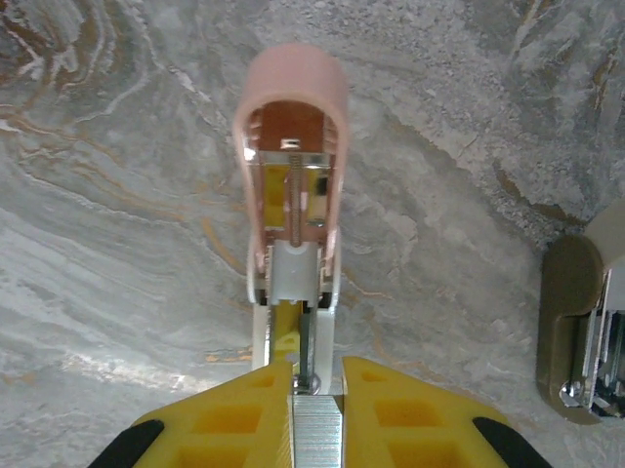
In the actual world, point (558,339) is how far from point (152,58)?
16.9 cm
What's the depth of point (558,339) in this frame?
12.8 cm
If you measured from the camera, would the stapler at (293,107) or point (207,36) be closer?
The stapler at (293,107)
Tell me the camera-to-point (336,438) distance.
9.7 cm
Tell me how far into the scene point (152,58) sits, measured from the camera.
13.1 cm
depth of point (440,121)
13.2 cm
